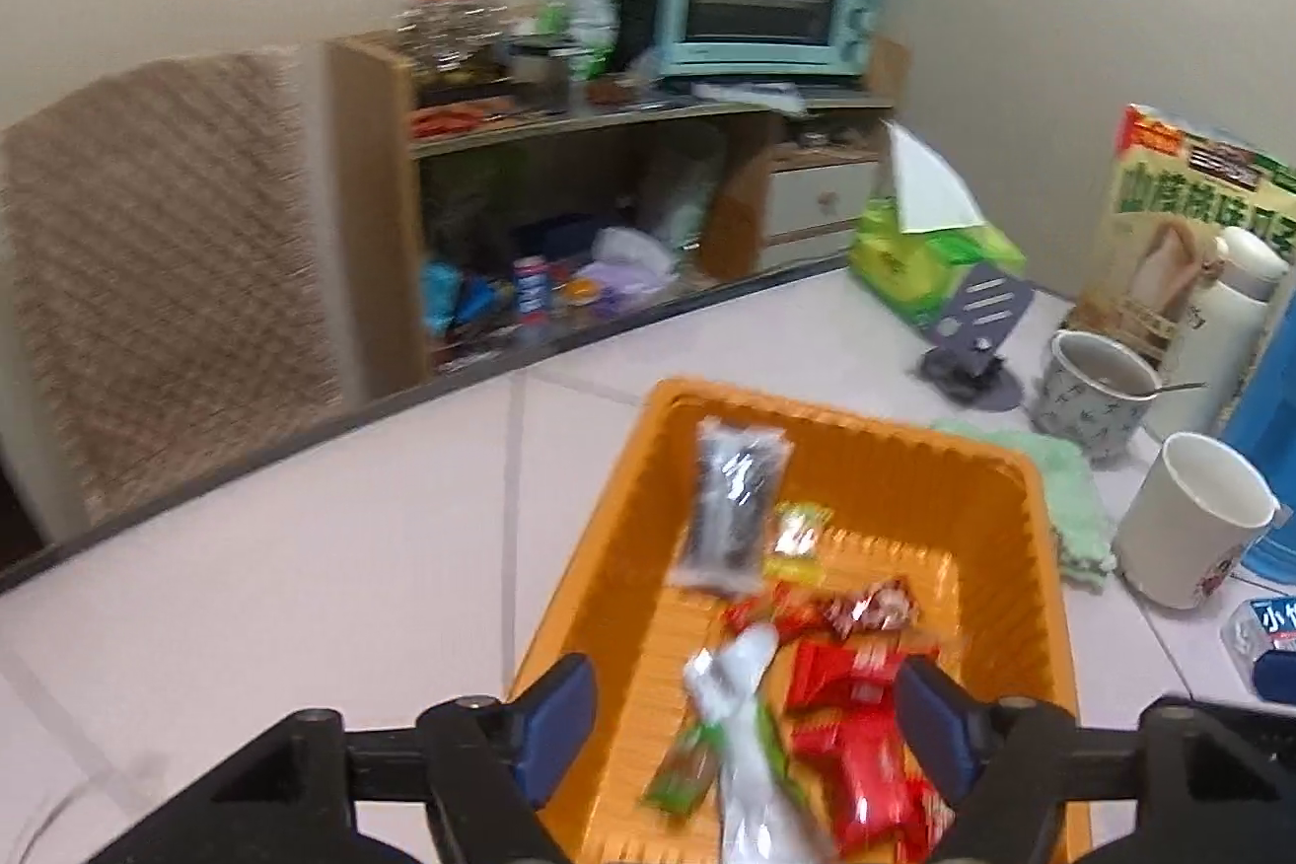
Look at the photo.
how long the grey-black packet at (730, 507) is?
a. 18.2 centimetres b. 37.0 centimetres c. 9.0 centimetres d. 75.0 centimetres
c. 9.0 centimetres
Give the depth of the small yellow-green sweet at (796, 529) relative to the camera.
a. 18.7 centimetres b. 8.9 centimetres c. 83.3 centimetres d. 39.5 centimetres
d. 39.5 centimetres
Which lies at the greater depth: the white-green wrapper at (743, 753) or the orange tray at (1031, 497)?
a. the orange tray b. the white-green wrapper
a. the orange tray
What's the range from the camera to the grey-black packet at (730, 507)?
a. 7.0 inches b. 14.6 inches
b. 14.6 inches
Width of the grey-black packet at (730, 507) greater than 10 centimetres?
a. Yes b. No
b. No
